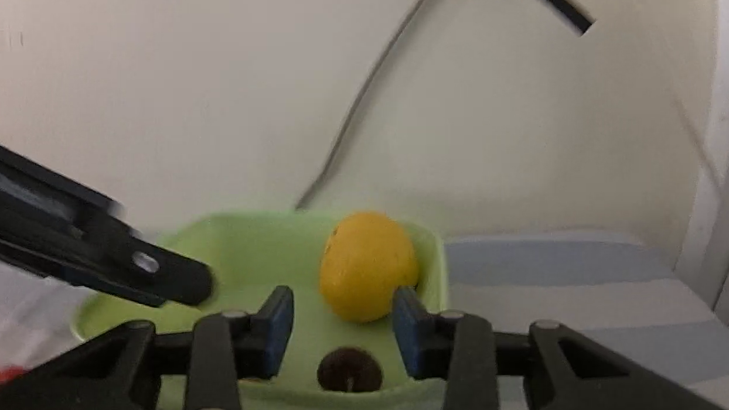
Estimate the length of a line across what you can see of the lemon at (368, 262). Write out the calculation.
Real size ~ 6.0 cm
Edges: (328, 304), (402, 227)
Size in the image = sqrt((402 - 328)**2 + (304 - 227)**2) = 107 px
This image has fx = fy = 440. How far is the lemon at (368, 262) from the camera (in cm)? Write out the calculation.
Depth = focal length * real size / size in the image = 440 * 6.0 / 107 = 24.7 cm
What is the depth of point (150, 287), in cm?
13.6
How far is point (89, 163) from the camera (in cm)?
40.6
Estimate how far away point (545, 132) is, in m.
0.34
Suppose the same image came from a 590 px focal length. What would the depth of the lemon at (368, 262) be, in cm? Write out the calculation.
Depth = focal length * real size / size in the image = 590 * 6.0 / 107 = 33.1 cm
